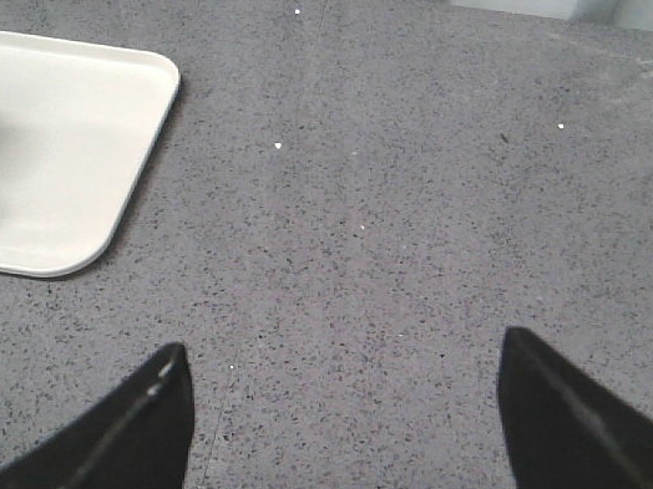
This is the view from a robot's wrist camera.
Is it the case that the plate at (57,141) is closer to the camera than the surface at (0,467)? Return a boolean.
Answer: False
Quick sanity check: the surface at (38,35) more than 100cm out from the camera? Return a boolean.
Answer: False
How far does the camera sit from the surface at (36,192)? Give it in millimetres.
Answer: 419mm.
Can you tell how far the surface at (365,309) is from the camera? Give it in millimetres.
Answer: 382mm.
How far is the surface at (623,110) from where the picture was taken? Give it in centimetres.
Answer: 51.8cm.
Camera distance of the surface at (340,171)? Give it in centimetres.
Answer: 45.3cm.
